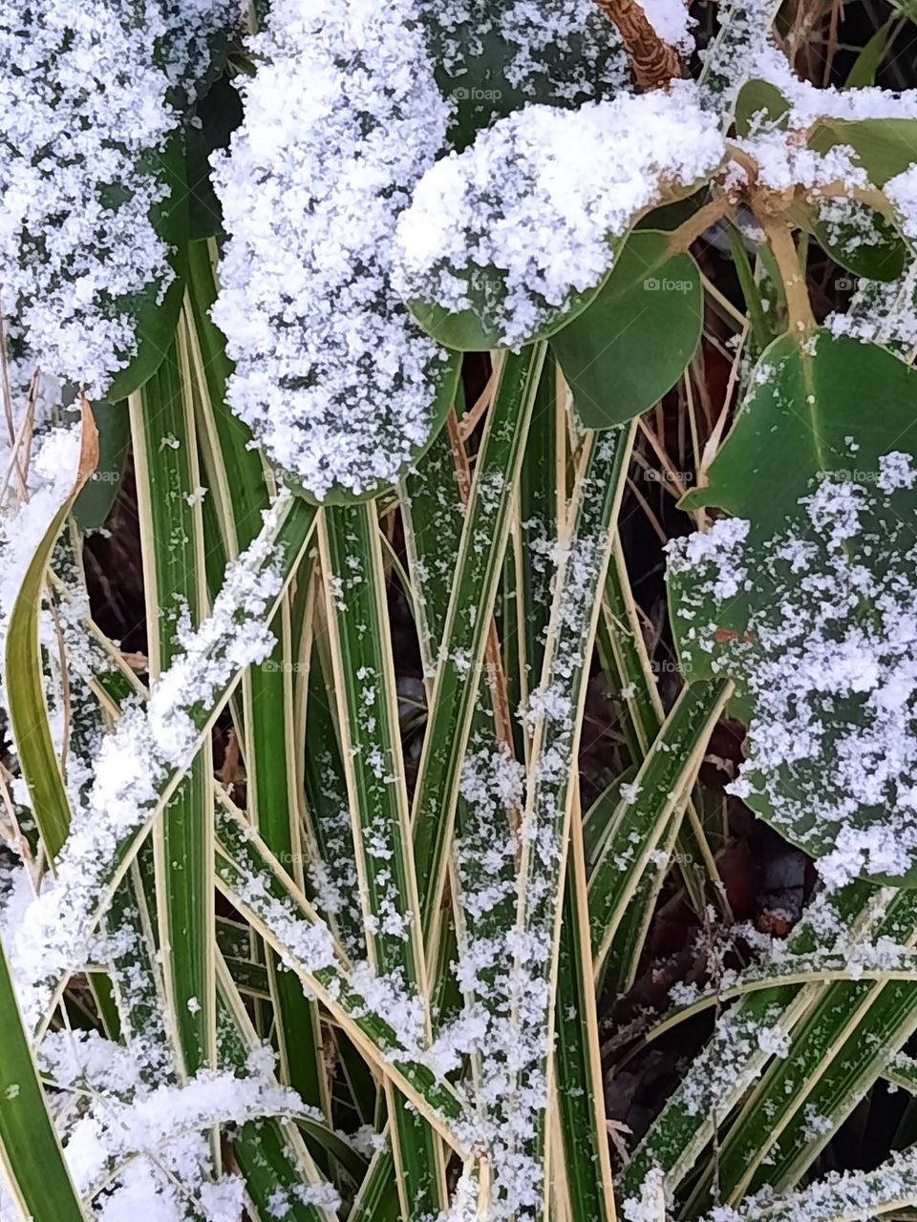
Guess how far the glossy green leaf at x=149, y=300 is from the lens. Approx. 360 millimeters.
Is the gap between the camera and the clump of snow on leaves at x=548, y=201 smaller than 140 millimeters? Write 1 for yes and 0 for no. 0
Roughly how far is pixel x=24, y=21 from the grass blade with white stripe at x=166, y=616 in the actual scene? Approx. 156 millimeters.
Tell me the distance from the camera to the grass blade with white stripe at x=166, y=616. Approx. 388 millimeters.
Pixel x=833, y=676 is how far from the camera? Approx. 339 millimeters.
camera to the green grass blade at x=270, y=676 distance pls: Approx. 409 millimeters.
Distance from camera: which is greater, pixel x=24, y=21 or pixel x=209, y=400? Pixel x=209, y=400.
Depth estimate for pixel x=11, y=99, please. Approx. 346 millimeters.
